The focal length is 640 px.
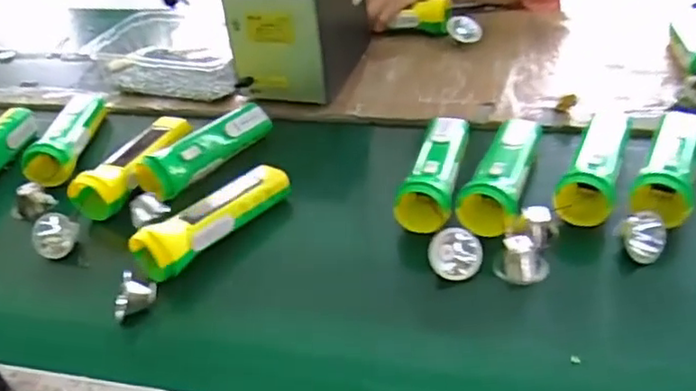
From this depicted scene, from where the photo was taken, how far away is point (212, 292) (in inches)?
25.13

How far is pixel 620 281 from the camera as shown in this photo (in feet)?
1.889

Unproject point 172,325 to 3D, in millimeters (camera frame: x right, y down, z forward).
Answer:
(-168, 125, 613)

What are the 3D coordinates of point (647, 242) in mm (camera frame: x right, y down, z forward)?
(254, 40, 542)

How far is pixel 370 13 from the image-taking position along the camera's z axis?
0.932m

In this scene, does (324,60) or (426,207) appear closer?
(426,207)

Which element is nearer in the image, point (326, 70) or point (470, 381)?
point (470, 381)

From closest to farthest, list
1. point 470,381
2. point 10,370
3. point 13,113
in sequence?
point 10,370 < point 470,381 < point 13,113

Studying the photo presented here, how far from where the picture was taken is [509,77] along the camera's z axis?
31.80 inches

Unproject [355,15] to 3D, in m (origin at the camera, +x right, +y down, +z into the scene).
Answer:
(0.010, -0.233, 0.829)

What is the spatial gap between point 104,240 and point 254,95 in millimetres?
271

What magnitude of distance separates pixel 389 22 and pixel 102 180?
47.7cm

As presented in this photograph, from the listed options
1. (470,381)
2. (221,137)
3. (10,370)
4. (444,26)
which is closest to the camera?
(10,370)

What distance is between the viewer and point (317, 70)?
769 mm

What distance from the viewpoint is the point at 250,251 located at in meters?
0.666

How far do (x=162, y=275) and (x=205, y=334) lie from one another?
0.297ft

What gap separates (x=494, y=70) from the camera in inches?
32.57

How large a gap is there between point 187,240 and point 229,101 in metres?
0.308

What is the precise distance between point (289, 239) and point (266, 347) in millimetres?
115

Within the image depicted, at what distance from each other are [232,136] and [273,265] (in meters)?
0.159

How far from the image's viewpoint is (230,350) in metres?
0.633

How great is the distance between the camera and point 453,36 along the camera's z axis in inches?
35.28

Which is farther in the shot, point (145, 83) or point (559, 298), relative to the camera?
point (145, 83)
